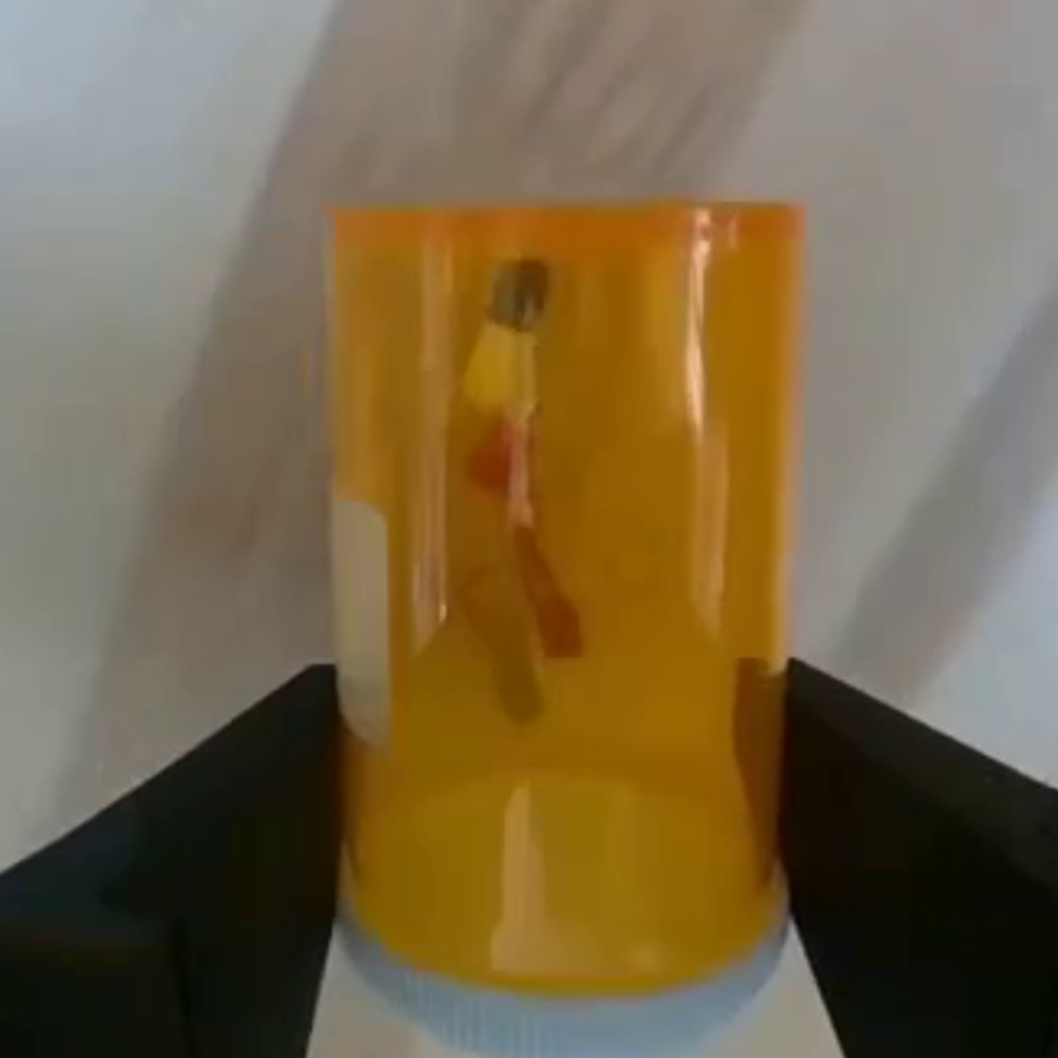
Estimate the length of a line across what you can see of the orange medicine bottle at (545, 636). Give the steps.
Physical span ≈ 3.9 cm
Edges: (336, 636), (786, 636)
Span in the image = 786 - 336 = 450 px
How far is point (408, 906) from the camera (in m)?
0.087
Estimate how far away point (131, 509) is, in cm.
12.3
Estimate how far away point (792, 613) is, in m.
0.136
